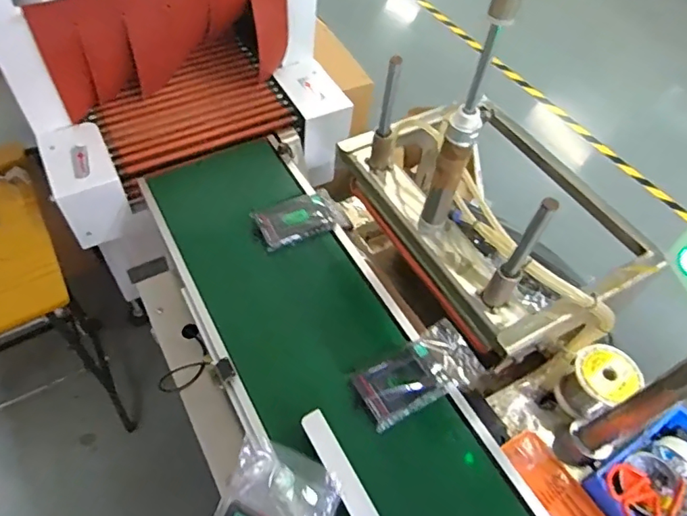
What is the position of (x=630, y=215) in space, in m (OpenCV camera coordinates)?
(1.157, -0.171, 2.107)

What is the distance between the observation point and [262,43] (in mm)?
1067

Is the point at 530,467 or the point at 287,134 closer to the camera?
the point at 530,467

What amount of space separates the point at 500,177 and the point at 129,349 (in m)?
1.320

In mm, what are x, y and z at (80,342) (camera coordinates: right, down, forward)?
(-747, 241, 1367)

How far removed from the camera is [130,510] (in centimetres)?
157.8

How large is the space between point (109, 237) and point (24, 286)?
8.04 inches

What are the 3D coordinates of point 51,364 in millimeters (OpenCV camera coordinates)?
(-1028, 374, 1687)

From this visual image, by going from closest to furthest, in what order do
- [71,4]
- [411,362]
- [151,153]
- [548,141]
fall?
1. [411,362]
2. [71,4]
3. [151,153]
4. [548,141]

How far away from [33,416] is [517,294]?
1.426 metres

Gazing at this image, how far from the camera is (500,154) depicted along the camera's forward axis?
1664 millimetres

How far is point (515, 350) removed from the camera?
591 millimetres

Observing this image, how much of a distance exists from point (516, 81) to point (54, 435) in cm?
238.0

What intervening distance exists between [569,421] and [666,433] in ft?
0.442

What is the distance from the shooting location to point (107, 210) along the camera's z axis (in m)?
0.978

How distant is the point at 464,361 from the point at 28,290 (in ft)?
2.512

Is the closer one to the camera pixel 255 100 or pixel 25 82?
pixel 25 82

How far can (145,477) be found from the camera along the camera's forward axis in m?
1.602

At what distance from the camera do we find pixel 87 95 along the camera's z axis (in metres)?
0.968

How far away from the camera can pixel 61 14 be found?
83.3cm

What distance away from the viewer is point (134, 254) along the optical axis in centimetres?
138.5

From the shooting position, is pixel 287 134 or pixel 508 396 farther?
pixel 287 134

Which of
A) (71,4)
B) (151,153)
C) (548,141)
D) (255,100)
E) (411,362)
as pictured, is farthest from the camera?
(548,141)
